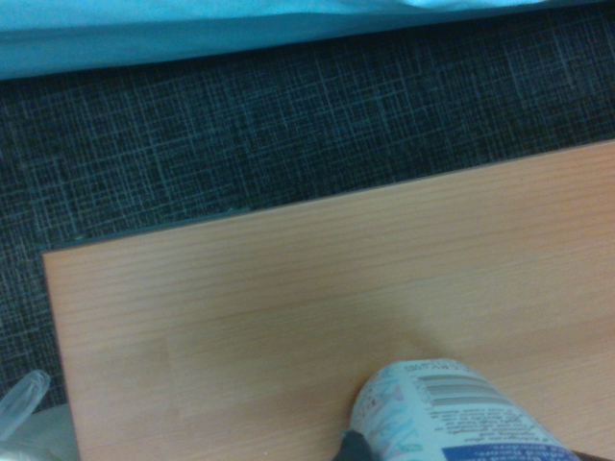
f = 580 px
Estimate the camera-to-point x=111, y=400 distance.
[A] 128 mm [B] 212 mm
B

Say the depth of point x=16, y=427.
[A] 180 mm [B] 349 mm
B

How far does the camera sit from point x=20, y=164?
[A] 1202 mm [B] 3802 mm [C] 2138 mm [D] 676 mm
D

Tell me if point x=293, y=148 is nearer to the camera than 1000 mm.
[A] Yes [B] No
A

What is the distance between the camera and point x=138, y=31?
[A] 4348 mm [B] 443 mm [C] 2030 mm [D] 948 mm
B

